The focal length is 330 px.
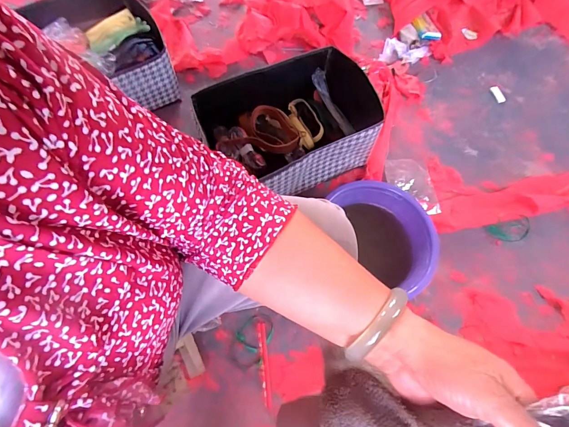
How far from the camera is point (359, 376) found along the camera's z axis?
1.011ft

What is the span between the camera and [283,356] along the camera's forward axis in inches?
30.46

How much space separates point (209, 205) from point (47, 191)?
4.94 inches

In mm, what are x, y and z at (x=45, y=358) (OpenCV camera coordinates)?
(-143, 87, 197)

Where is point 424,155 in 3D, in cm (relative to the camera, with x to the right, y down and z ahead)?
(41.1, -17.0, 98.1)

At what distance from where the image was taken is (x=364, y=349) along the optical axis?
0.275 m

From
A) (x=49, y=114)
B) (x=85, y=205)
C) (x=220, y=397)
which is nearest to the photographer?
(x=49, y=114)

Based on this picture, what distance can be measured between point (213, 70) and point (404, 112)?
0.635m

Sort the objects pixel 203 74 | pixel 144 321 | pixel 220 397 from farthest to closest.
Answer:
1. pixel 203 74
2. pixel 220 397
3. pixel 144 321

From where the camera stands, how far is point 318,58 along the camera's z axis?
890 millimetres

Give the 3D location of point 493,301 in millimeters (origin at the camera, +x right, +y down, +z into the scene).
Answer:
(531, 224, 859)

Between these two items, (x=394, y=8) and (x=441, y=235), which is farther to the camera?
(x=394, y=8)

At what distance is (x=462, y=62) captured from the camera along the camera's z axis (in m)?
1.137

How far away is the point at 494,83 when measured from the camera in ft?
3.649

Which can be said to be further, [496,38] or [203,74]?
[496,38]

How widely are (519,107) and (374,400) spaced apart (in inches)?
46.29

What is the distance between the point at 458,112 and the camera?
3.486 feet

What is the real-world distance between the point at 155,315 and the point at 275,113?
765 millimetres

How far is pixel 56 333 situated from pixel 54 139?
11.2 centimetres

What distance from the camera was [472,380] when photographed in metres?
0.233

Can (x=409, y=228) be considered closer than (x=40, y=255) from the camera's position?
No

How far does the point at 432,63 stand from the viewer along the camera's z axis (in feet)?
3.682

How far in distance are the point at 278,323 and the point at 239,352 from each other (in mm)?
110
